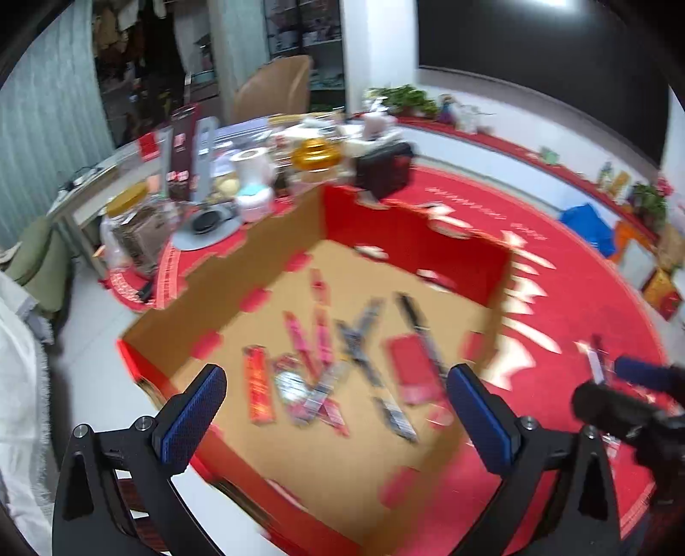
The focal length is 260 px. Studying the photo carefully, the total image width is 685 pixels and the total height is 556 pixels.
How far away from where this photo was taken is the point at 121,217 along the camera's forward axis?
344 mm

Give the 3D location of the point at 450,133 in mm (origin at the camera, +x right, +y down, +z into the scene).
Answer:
(726, -1010, 1333)

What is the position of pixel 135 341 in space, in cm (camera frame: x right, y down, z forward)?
(-16.8, 4.1, 17.0)

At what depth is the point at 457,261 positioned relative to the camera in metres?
0.251

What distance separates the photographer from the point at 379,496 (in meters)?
0.145

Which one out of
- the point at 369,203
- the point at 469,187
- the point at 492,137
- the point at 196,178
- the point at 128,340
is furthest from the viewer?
the point at 492,137

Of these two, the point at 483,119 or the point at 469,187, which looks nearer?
the point at 469,187

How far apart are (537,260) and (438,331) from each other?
0.231 metres

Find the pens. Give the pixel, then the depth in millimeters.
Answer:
[355,342], 228 millimeters

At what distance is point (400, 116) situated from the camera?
158.8 cm

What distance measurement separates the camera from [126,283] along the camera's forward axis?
42.7cm

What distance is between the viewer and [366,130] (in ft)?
1.233

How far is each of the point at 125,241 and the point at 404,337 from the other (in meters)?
0.497

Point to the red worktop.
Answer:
(578,300)

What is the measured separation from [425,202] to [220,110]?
9.881 ft

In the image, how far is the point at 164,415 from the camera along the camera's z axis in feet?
0.220

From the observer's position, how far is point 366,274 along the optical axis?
11.58 inches

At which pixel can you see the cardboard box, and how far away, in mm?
(239, 265), 248 mm

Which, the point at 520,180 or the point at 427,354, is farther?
the point at 520,180

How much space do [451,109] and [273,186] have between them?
171.0 centimetres
